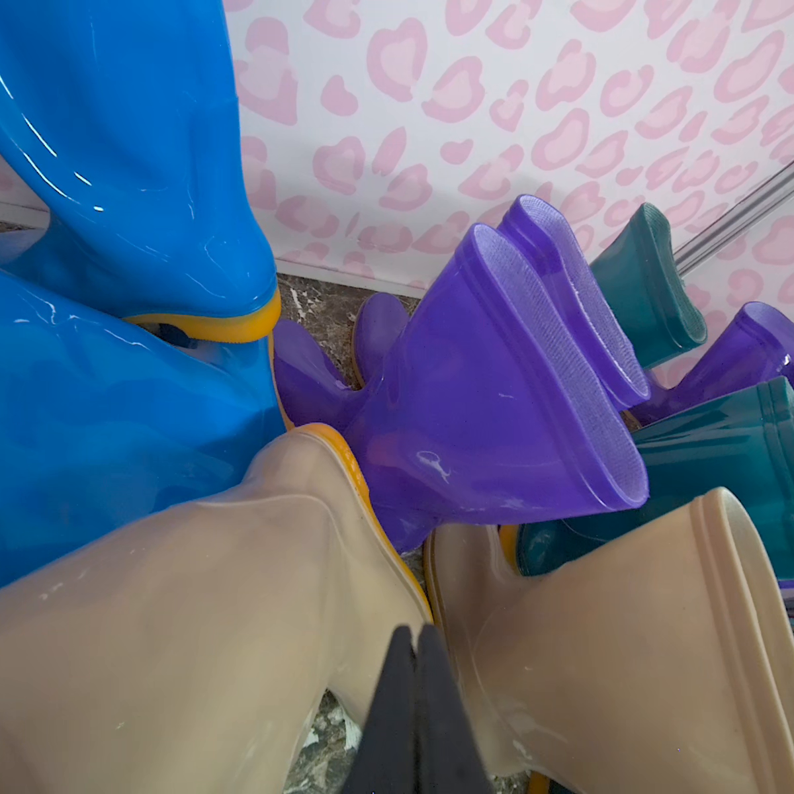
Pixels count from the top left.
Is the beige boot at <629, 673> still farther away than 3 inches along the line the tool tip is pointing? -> Yep
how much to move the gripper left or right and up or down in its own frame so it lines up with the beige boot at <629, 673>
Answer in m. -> right: 0.125 and down: 0.163
